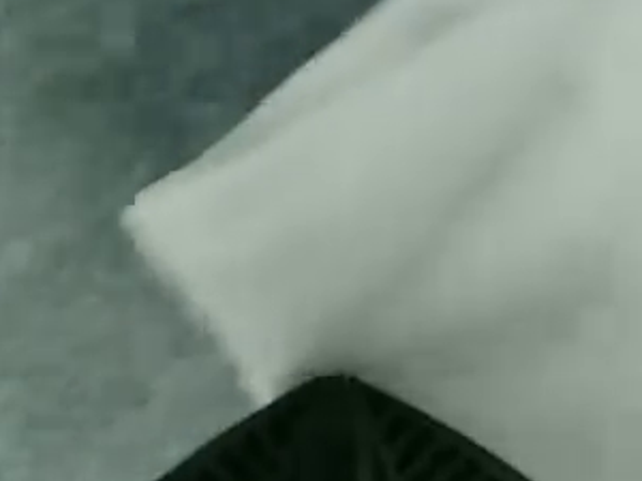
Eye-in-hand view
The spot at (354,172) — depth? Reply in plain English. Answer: Approximately 11.9 cm.
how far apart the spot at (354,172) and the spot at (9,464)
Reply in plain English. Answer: About 6.8 cm, straight-line.
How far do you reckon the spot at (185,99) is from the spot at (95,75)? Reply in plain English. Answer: Approximately 1.1 cm.
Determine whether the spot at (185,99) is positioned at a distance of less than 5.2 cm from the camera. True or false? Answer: false
